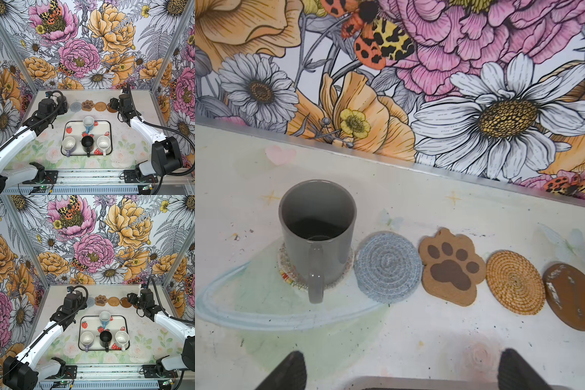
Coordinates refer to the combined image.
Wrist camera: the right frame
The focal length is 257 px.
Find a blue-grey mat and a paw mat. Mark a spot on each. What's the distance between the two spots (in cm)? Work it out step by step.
Blue-grey mat: pixel (387, 267), depth ≈ 39.1 cm
Paw mat: pixel (451, 267), depth ≈ 41.9 cm
Offset across the image ≈ 10.3 cm
Depth offset = 41.9 - 39.1 = 2.8 cm
Total distance = √(offset across the image² + depth offset²) = √(10.3² + 2.8²) = 10.7 cm
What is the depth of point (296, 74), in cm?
43.4
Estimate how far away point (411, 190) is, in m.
0.500
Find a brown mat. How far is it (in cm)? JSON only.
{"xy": [571, 296], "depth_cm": 43.9}
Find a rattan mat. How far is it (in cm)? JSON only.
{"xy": [515, 283], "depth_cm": 43.6}
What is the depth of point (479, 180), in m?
0.584
